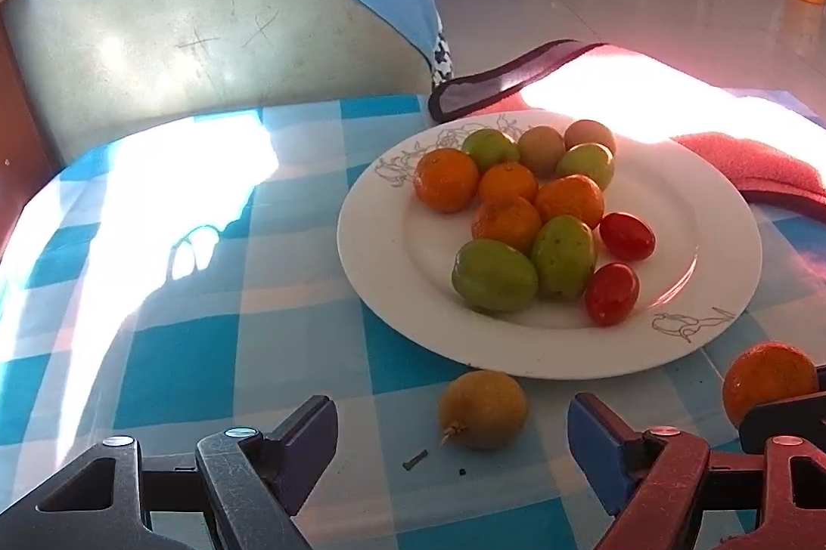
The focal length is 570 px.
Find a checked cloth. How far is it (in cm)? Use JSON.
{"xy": [212, 323], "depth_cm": 24.1}
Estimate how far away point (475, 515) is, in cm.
17.4
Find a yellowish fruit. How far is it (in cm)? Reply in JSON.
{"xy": [482, 408], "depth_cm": 18.1}
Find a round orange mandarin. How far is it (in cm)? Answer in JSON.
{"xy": [768, 380], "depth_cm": 14.7}
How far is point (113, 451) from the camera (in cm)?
8.4
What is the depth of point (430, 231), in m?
0.27
